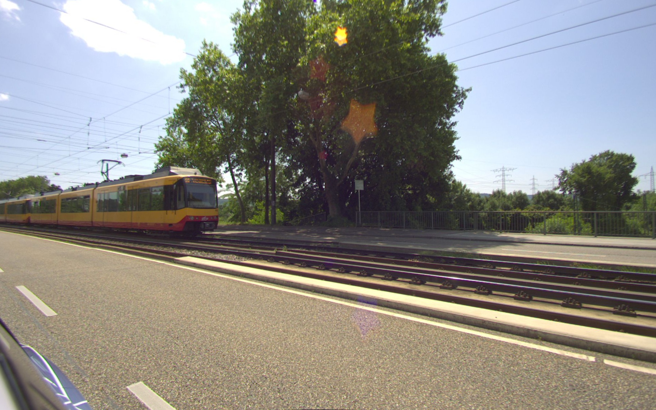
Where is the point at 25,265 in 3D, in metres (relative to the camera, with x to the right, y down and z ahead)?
(-8.61, 1.73, 9.85)

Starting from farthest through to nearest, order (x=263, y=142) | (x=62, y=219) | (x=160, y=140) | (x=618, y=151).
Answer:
(x=618, y=151) > (x=160, y=140) > (x=263, y=142) > (x=62, y=219)

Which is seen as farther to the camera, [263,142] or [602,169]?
[602,169]

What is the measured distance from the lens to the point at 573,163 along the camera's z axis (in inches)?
2387

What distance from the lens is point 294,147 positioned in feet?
122

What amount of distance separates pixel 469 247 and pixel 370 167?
63.8 ft

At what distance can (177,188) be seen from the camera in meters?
17.4

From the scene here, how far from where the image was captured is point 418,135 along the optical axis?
69.2ft

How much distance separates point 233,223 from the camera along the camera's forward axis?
1791 cm

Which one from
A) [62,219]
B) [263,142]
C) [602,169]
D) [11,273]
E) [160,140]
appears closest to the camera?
[11,273]

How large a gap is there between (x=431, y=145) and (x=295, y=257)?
15.8 m

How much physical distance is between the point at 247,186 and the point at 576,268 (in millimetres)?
32162

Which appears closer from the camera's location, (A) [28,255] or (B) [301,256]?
(B) [301,256]

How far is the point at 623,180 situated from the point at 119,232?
257 feet

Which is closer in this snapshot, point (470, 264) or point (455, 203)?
point (470, 264)

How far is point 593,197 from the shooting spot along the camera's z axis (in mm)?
58568

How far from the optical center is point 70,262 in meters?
10.2

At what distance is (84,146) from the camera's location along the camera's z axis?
2156 cm

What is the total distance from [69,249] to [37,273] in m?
7.23

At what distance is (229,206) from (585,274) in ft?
48.5

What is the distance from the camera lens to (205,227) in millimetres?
16935

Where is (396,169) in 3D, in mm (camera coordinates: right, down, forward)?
(6225, -2787, 28946)

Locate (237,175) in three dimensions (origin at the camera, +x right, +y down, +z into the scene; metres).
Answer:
(-8.81, -2.85, 35.31)
